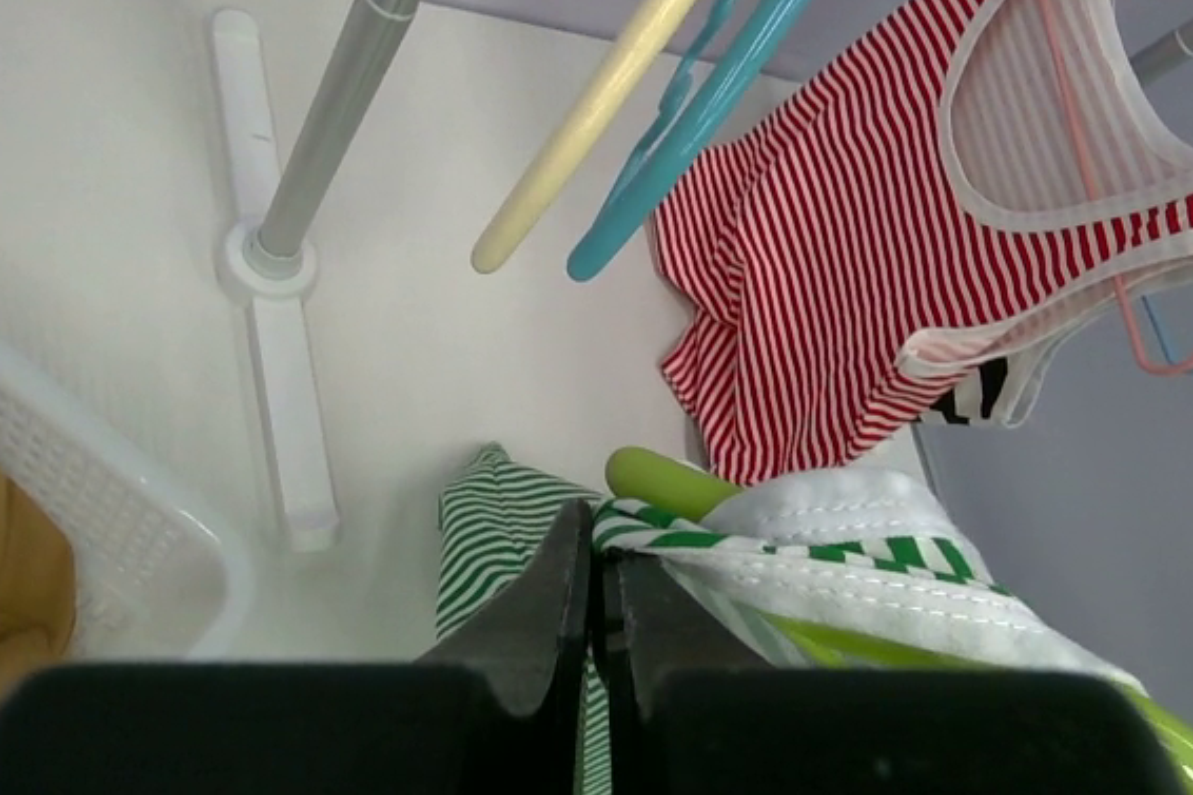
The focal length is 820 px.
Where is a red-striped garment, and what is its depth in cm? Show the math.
Position in the image: (901, 230)
Endpoints: (692, 323), (1132, 73)
Size in pixels = √((1132 − 692)² + (323 − 73)²) = 506 px
Physical size ≈ 34.1 cm
Depth = focal length × physical size ÷ size in pixels = 820 × 34.1 ÷ 506 = 55.3 cm
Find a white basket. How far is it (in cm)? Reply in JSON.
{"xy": [167, 574], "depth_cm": 40.3}
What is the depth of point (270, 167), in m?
0.537
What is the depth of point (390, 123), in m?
0.616
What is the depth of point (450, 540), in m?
0.494
